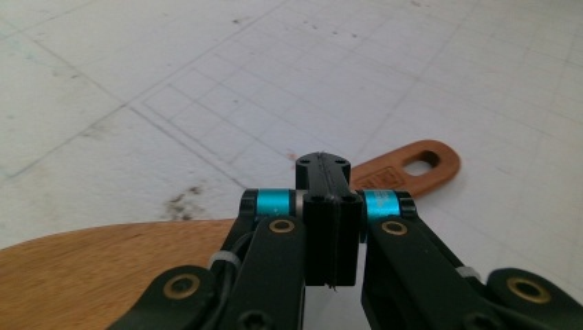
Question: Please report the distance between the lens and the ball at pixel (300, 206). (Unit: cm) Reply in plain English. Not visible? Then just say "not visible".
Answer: not visible

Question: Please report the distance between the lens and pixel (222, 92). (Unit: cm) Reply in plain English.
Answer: The estimated depth of pixel (222, 92) from the camera is 17.8 centimetres.

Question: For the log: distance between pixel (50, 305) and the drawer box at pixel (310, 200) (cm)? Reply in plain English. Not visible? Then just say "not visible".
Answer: not visible

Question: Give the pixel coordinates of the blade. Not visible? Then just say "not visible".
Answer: (103, 268)

